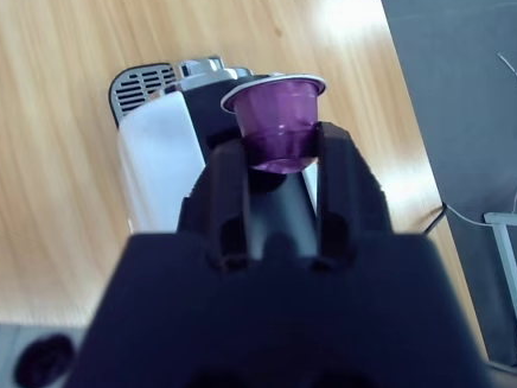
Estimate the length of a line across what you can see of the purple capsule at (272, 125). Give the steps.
Physical size ≈ 3.2 cm
Opposite edges: (272, 76), (272, 172)
Size in pixels = 172 - 76 = 96 px
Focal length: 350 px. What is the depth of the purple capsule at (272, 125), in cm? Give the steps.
Depth = focal length · physical size / size in pixels = 350 · 3.2 / 96 = 11.7 cm
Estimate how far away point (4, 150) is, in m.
0.307
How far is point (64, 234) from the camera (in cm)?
32.0
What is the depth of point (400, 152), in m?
0.511
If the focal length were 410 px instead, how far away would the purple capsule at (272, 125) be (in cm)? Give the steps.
Depth = focal length · physical size / size in pixels = 410 · 3.2 / 96 = 13.7 cm
